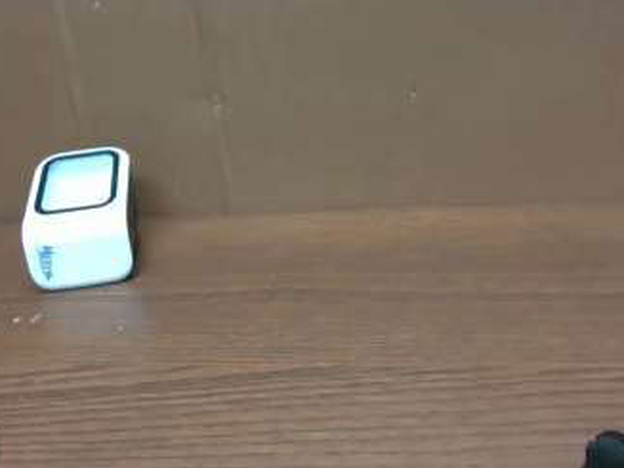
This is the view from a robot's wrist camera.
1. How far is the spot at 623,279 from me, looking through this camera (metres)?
0.475 m
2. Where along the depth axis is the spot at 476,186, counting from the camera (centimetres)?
61.4 cm
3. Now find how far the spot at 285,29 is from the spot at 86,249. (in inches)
10.5 in
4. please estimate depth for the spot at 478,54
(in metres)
0.560 m
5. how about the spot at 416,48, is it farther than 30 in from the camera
No
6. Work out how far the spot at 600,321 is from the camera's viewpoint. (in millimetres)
430 mm
